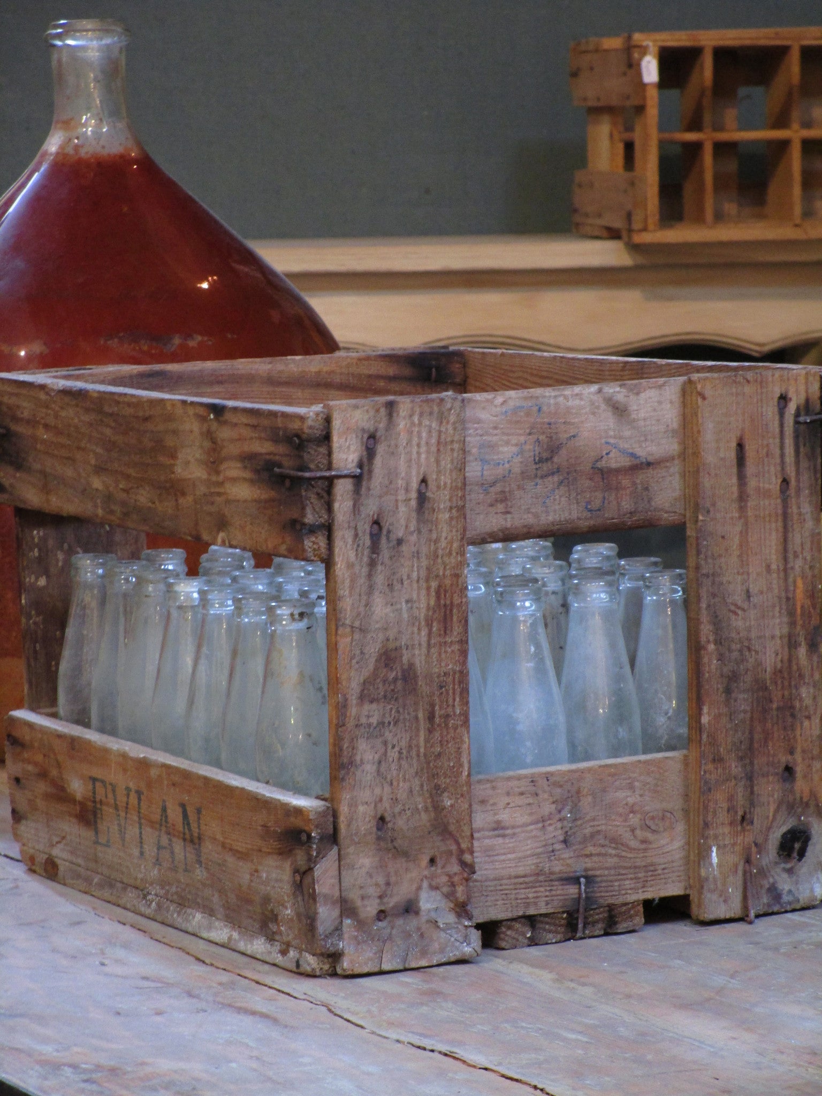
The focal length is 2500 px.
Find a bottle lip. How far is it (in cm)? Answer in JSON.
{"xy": [86, 33], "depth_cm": 197.5}
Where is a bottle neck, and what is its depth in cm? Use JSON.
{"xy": [89, 94], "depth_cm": 201.3}
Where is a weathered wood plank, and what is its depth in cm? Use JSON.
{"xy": [402, 680], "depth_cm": 146.7}
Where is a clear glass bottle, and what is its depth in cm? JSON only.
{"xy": [598, 672], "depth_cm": 156.1}
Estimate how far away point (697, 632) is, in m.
1.538
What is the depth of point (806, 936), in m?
1.522
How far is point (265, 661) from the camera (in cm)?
154.5
